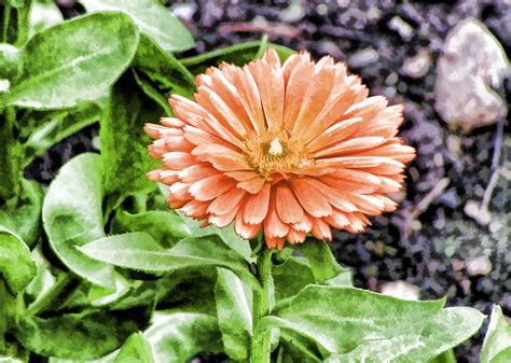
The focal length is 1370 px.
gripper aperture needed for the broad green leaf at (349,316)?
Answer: 0.6 inches
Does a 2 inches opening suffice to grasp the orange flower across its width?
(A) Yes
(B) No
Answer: B
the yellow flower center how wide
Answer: 0.6 inches
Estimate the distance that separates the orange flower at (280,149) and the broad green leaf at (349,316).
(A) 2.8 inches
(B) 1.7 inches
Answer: B
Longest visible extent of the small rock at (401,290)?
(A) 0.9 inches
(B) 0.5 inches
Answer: B
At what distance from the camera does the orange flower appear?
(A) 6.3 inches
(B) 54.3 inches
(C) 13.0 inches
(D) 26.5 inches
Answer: C
